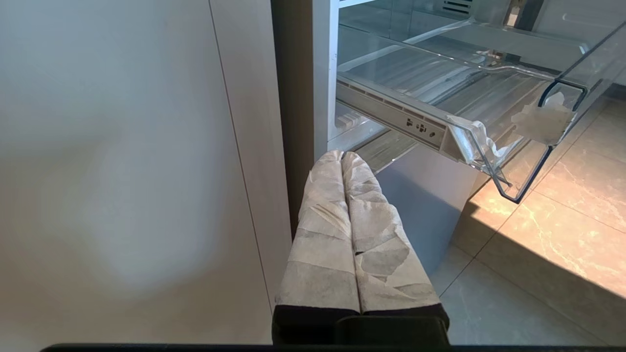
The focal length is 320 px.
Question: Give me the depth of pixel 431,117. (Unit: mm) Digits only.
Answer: 382

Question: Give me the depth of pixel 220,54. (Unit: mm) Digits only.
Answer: 307

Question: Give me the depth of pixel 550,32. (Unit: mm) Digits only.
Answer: 639

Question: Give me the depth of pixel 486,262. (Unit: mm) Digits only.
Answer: 1313

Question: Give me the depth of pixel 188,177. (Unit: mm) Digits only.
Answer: 351

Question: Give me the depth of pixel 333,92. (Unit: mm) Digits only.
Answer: 428

